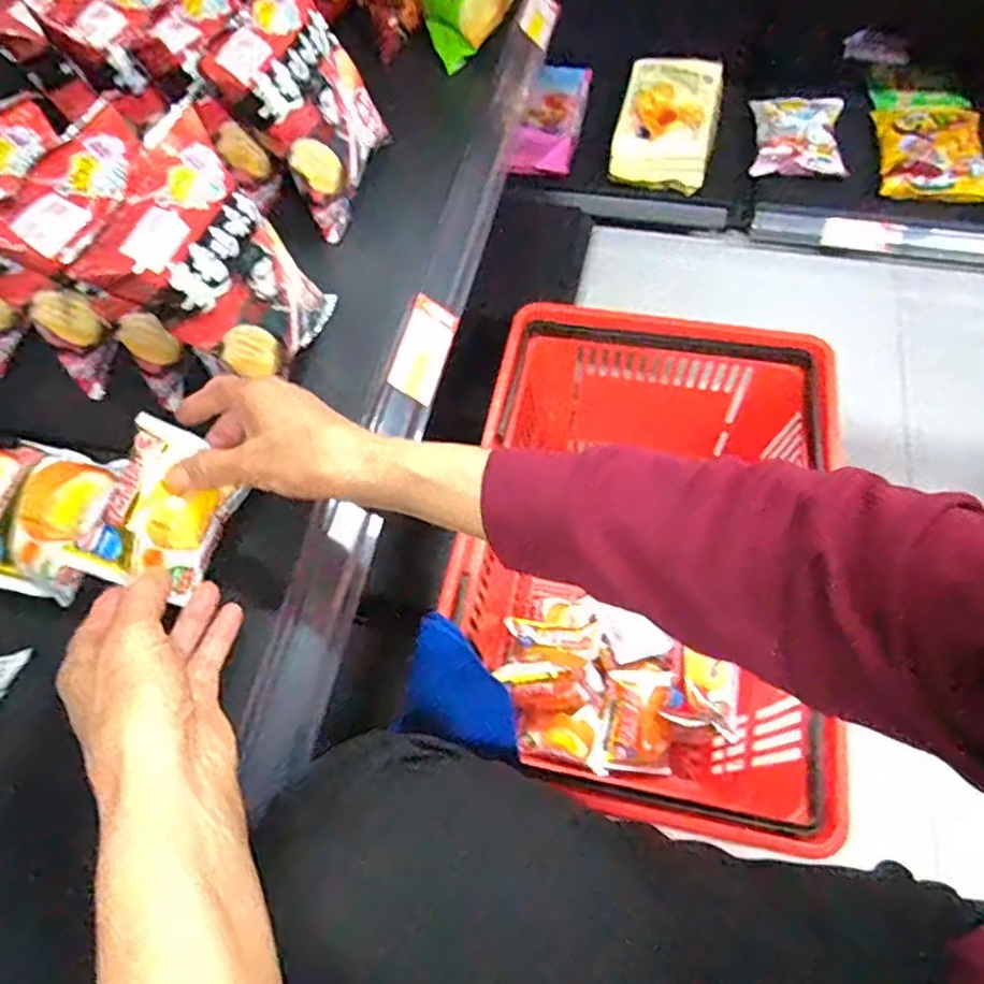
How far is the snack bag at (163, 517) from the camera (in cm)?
41.1
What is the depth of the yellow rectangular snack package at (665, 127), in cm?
105.8
